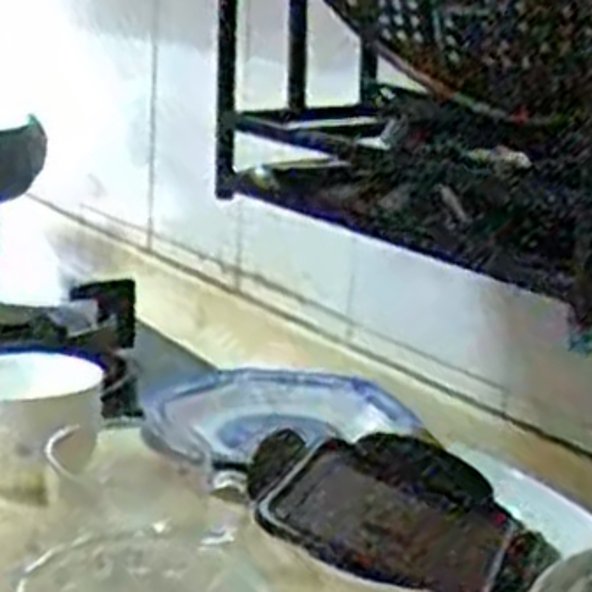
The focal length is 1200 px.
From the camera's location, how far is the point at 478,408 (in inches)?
36.20

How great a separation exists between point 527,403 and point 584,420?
56 millimetres

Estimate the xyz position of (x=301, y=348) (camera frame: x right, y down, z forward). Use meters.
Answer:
(0.004, 0.048, 1.114)

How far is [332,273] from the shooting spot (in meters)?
1.061

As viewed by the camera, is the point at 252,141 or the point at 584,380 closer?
the point at 252,141

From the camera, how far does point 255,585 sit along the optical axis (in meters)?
0.683

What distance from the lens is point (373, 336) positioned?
3.347 ft

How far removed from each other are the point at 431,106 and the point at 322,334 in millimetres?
354

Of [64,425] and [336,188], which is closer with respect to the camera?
[336,188]

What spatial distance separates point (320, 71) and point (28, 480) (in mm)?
355

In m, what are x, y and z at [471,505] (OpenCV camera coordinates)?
(0.110, 0.132, 0.776)

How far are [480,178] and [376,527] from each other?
8.97 inches

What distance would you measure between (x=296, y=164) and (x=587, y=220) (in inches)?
7.02

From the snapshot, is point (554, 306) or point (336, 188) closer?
point (336, 188)

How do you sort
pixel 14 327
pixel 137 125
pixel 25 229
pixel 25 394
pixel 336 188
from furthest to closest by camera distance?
pixel 25 229
pixel 137 125
pixel 14 327
pixel 25 394
pixel 336 188

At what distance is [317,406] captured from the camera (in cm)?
96.0

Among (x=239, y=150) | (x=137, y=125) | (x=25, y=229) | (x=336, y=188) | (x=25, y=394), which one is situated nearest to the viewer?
(x=336, y=188)

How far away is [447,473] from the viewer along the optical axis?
2.651 ft

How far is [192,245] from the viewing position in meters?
1.282

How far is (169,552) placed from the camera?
2.329 ft

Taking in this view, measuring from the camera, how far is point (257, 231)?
1.171m

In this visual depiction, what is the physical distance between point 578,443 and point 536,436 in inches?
1.69

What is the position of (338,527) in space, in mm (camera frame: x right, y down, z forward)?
(25, 140, 737)
